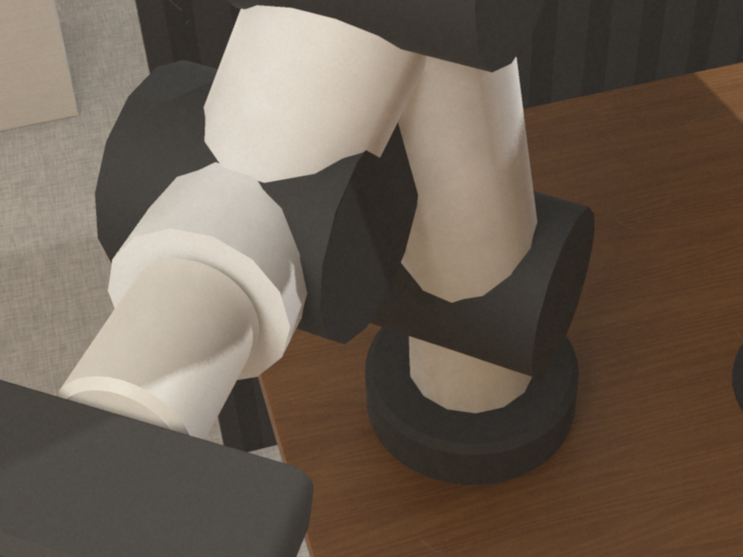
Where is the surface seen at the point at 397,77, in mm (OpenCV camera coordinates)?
(9, -68, 449)

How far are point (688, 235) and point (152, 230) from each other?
1.536 ft

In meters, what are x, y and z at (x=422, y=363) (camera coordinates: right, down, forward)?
(0.027, 0.045, 0.686)

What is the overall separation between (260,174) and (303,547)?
41.66 inches

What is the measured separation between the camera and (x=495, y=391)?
686 millimetres

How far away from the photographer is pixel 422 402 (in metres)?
0.702

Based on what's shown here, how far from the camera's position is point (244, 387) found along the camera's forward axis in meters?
1.483

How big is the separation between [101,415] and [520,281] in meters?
0.263

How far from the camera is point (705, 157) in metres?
0.882

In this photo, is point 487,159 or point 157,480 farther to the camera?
point 487,159

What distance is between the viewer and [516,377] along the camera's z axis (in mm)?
689

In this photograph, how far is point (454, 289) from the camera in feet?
2.014

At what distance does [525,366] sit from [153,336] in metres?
0.258

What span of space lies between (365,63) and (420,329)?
23.3cm

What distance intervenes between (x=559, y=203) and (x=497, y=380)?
101 millimetres

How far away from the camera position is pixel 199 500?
380 millimetres

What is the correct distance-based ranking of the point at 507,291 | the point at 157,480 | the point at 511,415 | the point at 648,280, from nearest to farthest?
the point at 157,480 → the point at 507,291 → the point at 511,415 → the point at 648,280

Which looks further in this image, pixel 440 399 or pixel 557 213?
pixel 440 399

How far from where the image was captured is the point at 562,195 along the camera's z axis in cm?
86.1

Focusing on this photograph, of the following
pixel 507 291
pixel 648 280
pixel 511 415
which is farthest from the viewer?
pixel 648 280

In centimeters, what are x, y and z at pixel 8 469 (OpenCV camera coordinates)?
(-10.5, 5.5, 38.0)

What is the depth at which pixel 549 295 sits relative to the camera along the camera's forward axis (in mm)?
618

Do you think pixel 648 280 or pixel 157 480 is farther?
pixel 648 280
